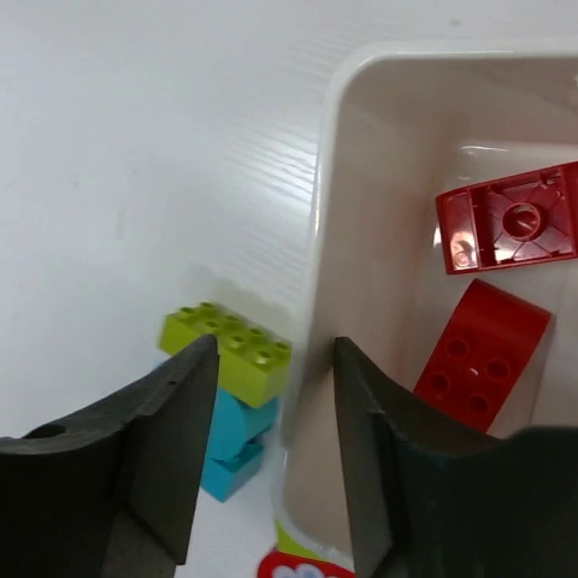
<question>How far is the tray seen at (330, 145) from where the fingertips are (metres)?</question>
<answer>about 0.063 metres</answer>
